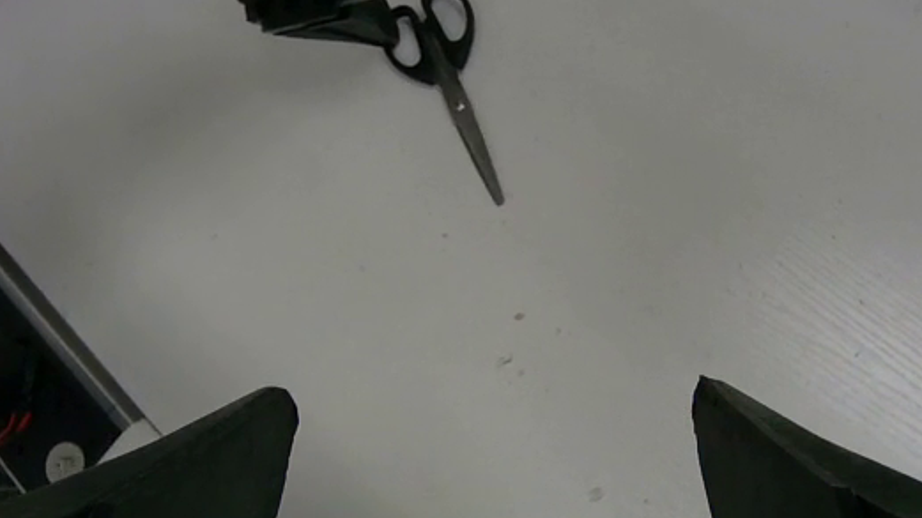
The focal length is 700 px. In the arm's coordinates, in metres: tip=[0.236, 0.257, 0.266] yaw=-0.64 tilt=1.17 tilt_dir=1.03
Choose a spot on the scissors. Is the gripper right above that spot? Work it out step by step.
Scissors: at (445, 55)
Going straight down, the gripper lands at: (614, 465)
Error right in the picture ≈ -0.095 m
Error up in the picture ≈ 0.260 m
Picture right, in the arm's axes = (cos(yaw), sin(yaw)) = (cos(-0.64), sin(-0.64)) = (0.802, -0.597)
Picture up, in the arm's axes = (-sin(yaw), cos(yaw)) = (0.597, 0.802)
Move = error right * picture right + error up * picture up = -0.095 * (0.802, -0.597) + 0.260 * (0.597, 0.802) = (0.079, 0.265) m
Target = tip + move = (0.236, 0.257) + (0.079, 0.265) = (0.315, 0.522) m
Length of the move = sqrt(0.079^2 + 0.265^2) = 0.277 m
Lined up (within 0.02 m)? 0.277 >= 0.02, so no
